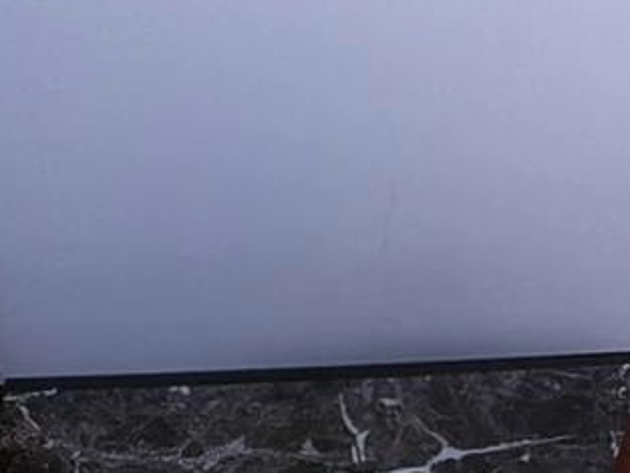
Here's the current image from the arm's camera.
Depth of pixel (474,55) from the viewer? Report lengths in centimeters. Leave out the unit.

45.1

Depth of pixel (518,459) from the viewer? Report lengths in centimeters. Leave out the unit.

47.8

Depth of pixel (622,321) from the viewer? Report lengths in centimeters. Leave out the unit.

58.8

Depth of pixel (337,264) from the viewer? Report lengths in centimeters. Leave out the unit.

53.3

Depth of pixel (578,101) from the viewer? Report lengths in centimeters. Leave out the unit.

47.2

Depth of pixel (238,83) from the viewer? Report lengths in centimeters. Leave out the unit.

45.1

